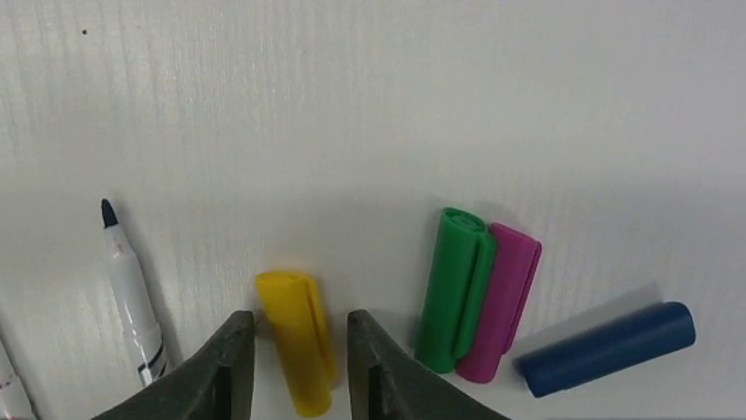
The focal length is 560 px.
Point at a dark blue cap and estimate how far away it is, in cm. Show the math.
Pixel: (655, 331)
Edges: (524, 377), (691, 318)
Size in pixels = √((691 - 524)² + (377 - 318)²) = 177 px
Actual size ≈ 4.2 cm
Depth = focal length × actual size / size in pixels = 560 × 4.2 / 177 = 13.3 cm
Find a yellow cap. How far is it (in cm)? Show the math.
Pixel: (290, 295)
Edges: (277, 348), (328, 332)
Size in pixels = √((328 - 277)² + (348 - 332)²) = 53 px
Actual size ≈ 1.4 cm
Depth = focal length × actual size / size in pixels = 560 × 1.4 / 53 = 14.8 cm
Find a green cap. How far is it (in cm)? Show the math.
Pixel: (467, 249)
Edges: (426, 287), (484, 297)
Size in pixels = √((484 - 426)² + (297 - 287)²) = 59 px
Actual size ≈ 1.4 cm
Depth = focal length × actual size / size in pixels = 560 × 1.4 / 59 = 13.3 cm
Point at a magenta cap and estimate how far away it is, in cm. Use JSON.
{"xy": [516, 257], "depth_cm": 13.1}
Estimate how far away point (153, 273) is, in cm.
14.8
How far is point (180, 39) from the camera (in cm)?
12.8
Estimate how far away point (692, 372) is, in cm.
14.8
